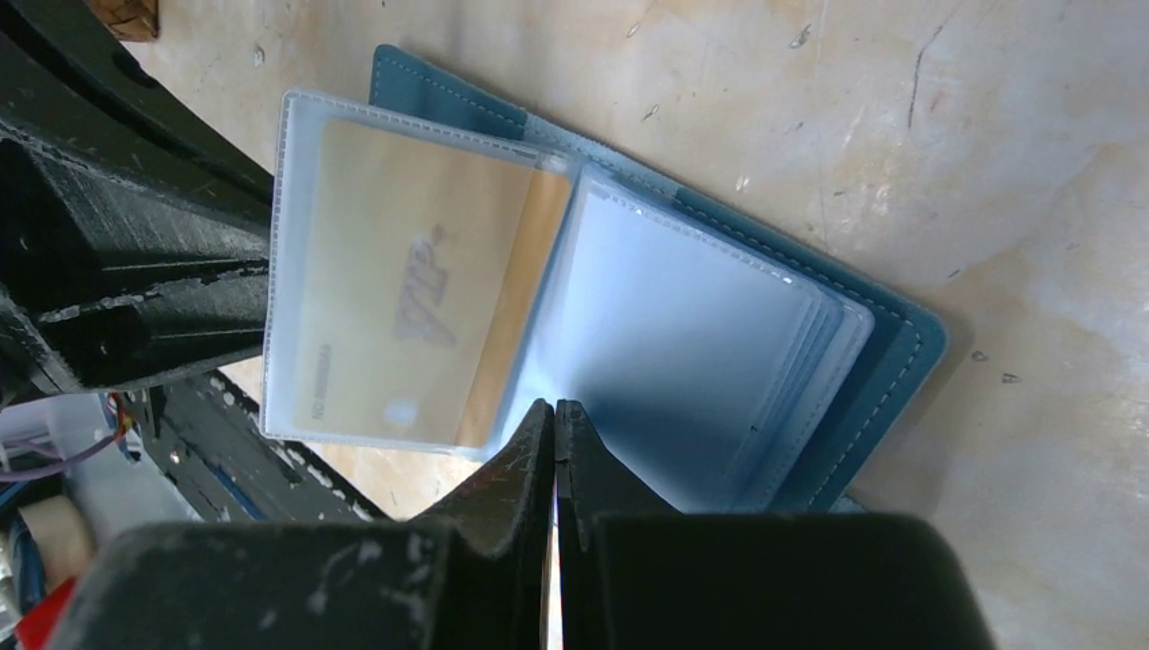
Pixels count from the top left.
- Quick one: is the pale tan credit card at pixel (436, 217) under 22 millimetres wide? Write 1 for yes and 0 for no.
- 0
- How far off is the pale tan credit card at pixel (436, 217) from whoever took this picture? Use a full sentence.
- The range from the camera to the pale tan credit card at pixel (436, 217) is 132 millimetres.
